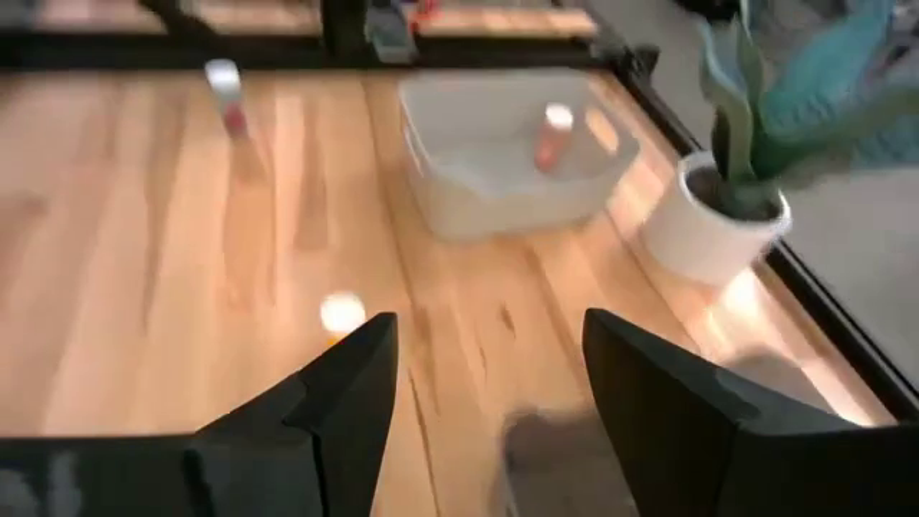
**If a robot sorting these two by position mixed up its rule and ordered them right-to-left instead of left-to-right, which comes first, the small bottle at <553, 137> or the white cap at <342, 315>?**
the small bottle

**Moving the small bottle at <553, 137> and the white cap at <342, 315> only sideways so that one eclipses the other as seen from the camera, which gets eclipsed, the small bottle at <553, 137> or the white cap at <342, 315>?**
the small bottle

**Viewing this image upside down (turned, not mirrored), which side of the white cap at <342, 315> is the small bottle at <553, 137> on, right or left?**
left

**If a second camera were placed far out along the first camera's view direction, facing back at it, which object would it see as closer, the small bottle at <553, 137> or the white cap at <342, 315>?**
the small bottle

